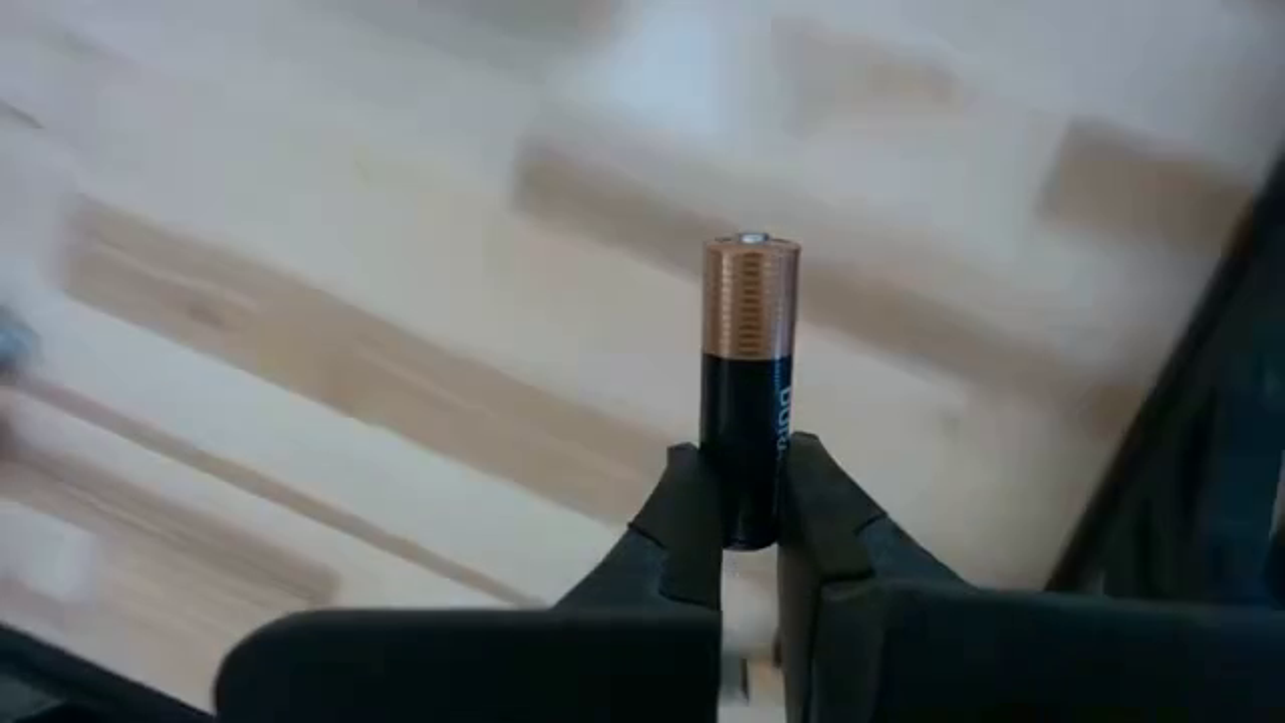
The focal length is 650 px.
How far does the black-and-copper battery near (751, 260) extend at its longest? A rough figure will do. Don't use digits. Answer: four centimetres
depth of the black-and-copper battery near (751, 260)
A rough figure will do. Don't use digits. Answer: nine centimetres
